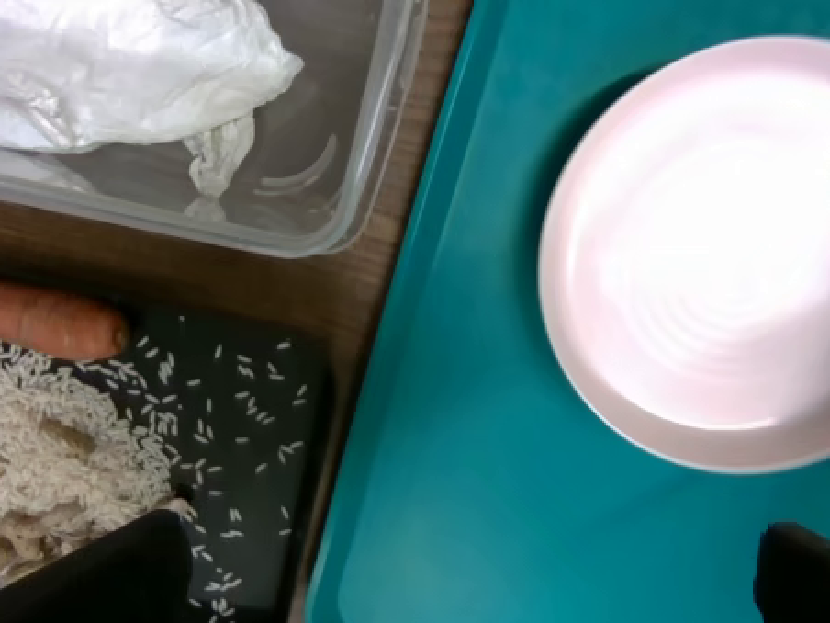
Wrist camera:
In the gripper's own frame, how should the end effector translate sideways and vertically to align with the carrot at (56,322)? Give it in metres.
0.173 left and 0.032 down

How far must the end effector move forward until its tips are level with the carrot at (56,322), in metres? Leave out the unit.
0.150

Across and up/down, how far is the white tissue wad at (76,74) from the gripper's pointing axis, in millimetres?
147 left and 62 up

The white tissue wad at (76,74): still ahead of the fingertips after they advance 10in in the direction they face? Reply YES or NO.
NO

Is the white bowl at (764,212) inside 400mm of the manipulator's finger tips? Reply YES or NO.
YES

